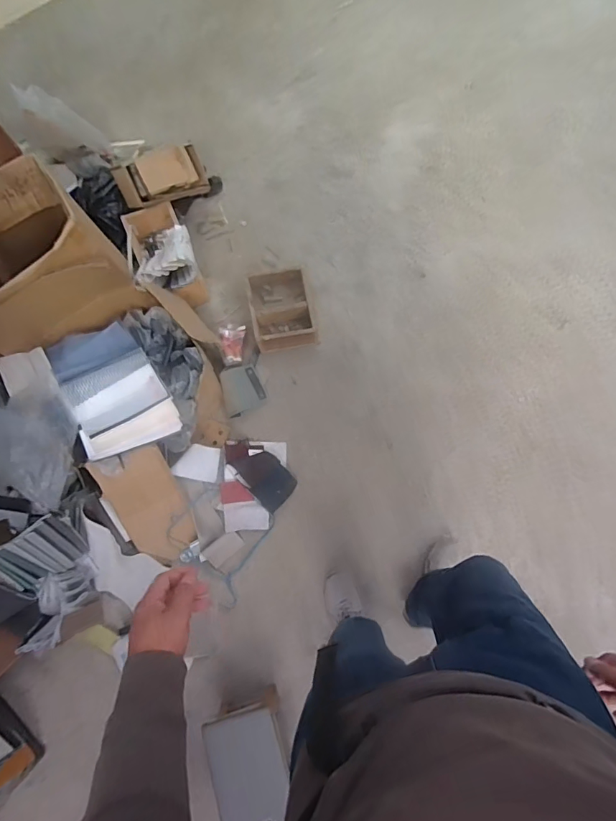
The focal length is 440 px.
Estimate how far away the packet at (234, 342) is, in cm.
153.4
